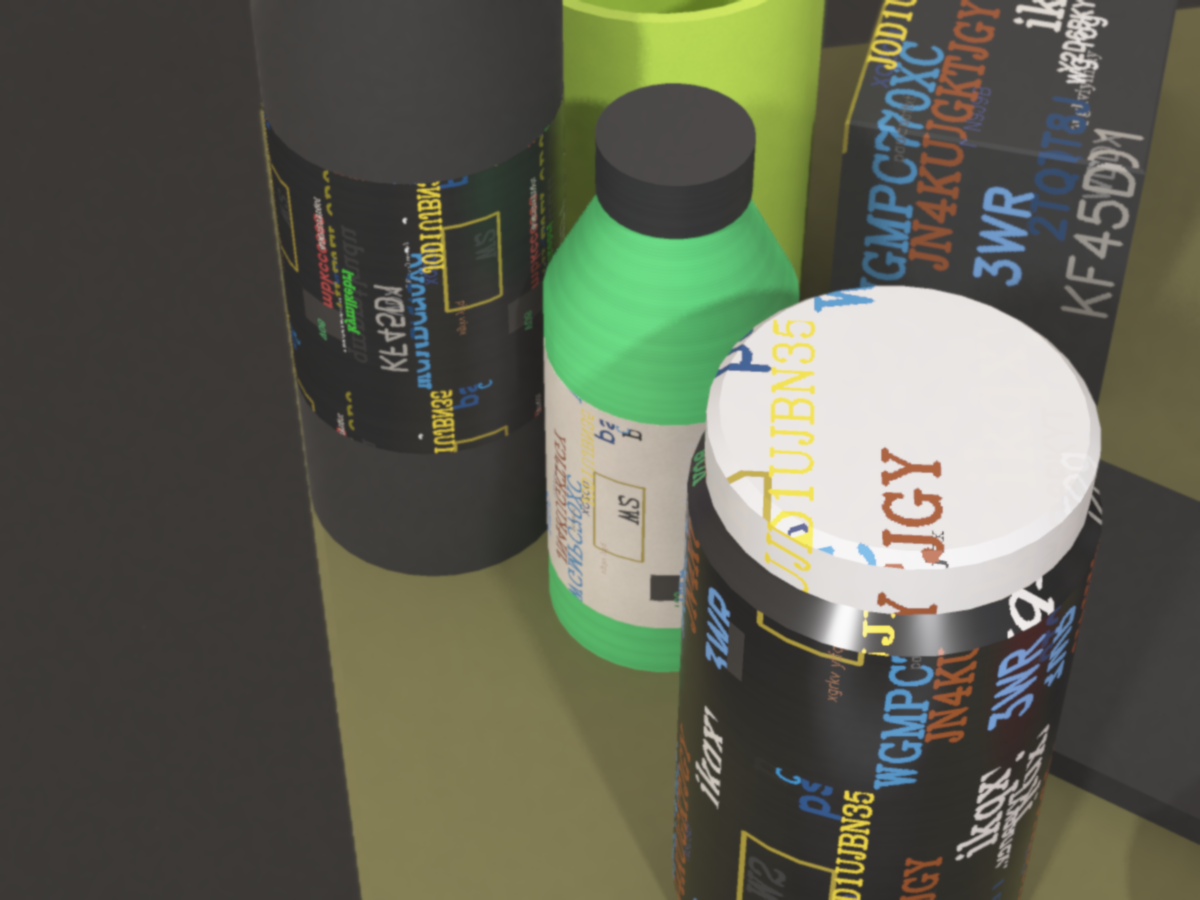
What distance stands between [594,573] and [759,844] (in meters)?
0.095

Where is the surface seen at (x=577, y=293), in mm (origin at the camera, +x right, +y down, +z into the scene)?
(-4, -30, 483)

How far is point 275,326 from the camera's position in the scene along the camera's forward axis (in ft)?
6.315

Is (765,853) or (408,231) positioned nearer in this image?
(765,853)

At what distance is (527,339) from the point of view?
52.2 centimetres

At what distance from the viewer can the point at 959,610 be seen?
15.60 inches

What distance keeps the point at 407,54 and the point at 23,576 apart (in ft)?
4.438

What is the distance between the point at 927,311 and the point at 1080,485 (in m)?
0.044

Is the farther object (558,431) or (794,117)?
(794,117)

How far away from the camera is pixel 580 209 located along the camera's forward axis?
0.568m

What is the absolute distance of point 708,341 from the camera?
477mm

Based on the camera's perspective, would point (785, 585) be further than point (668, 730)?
No

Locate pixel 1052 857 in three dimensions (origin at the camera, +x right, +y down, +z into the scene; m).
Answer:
(0.092, 0.083, 0.511)

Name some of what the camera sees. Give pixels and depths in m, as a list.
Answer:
- jar [879, 601]: 0.394 m

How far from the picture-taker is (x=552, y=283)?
492mm

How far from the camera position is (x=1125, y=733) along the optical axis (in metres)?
0.523

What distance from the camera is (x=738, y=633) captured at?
41.4cm

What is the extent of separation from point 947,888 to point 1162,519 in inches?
5.67
